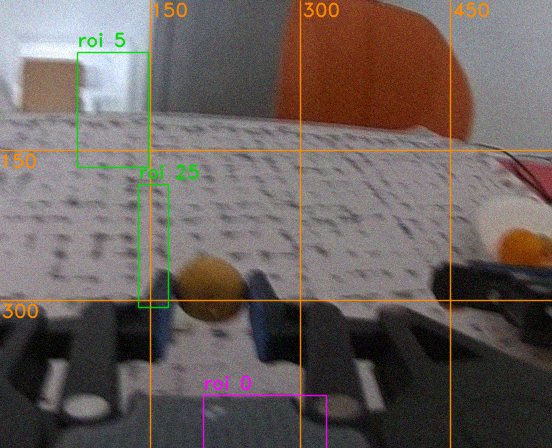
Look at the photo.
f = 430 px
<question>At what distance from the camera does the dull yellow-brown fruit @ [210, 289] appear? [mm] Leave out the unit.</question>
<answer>141</answer>
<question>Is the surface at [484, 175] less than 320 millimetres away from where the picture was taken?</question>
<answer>No</answer>
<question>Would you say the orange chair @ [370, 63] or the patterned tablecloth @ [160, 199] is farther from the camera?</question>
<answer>orange chair</answer>
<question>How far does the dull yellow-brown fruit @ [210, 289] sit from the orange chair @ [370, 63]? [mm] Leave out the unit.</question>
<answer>763</answer>
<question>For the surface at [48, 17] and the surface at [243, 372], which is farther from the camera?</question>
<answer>surface at [48, 17]</answer>
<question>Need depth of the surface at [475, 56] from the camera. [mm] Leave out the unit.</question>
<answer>1141</answer>
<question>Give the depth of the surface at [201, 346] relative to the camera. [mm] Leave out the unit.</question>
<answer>218</answer>
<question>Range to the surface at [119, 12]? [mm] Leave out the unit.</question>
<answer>1365</answer>
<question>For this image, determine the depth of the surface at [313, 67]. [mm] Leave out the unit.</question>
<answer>671</answer>
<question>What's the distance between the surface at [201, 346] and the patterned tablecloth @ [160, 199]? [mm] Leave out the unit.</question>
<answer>139</answer>
